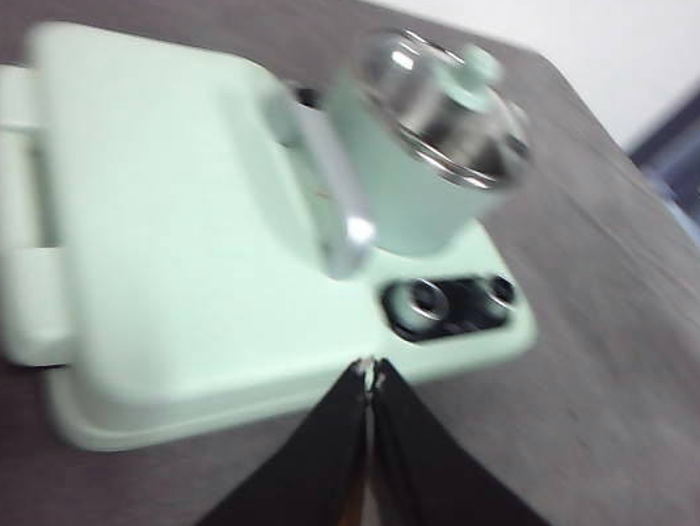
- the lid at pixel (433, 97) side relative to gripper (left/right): right
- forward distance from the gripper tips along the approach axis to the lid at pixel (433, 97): 33 centimeters
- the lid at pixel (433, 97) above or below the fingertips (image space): above
